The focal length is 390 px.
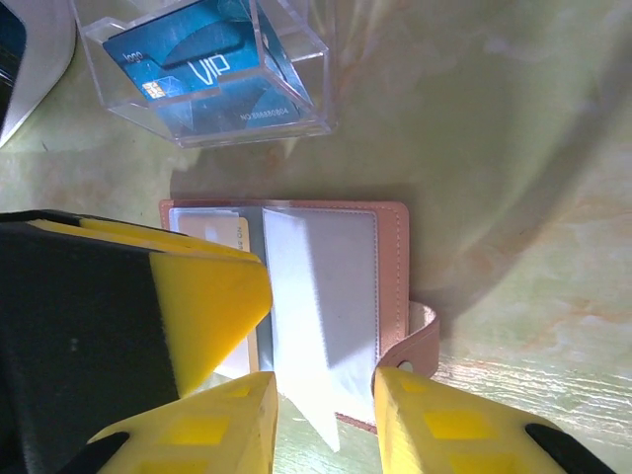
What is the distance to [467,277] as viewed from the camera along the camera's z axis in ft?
0.488

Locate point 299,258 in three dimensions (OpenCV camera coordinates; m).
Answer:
(-0.009, 0.009, 0.177)

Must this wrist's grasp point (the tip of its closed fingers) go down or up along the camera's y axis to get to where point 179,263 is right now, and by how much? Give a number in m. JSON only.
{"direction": "up", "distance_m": 0.030}

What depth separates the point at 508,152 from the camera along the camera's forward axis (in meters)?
0.134

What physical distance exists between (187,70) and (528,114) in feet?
0.450

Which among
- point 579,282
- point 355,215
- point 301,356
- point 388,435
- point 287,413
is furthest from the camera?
point 287,413

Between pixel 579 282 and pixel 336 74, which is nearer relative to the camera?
pixel 579 282

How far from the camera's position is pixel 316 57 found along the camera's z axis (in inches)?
6.62

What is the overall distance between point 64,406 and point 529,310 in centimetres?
14.4

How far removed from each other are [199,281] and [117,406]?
0.033 meters

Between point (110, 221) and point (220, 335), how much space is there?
0.222 feet

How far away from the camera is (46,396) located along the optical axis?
0.082m

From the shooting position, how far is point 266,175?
19.4cm

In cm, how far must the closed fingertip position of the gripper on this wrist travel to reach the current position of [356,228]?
7.9

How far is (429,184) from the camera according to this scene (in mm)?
151

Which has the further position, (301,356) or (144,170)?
(144,170)

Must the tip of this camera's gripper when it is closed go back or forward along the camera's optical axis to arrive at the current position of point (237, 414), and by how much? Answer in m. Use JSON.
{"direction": "back", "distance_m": 0.024}

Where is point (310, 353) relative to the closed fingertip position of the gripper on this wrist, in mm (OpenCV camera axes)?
(-6, 18, 89)

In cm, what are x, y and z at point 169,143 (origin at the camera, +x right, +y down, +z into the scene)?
(-9.0, -5.7, 23.1)

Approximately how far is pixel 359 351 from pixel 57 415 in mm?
114

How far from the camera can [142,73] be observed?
179 mm

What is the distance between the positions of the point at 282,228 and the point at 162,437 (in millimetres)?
123

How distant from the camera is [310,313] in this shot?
0.178 meters

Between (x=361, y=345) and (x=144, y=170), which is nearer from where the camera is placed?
(x=361, y=345)

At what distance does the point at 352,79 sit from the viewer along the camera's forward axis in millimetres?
161

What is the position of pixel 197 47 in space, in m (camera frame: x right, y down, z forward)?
(-0.049, -0.076, 0.154)

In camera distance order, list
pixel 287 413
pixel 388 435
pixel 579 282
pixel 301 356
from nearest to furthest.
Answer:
pixel 388 435 < pixel 579 282 < pixel 301 356 < pixel 287 413
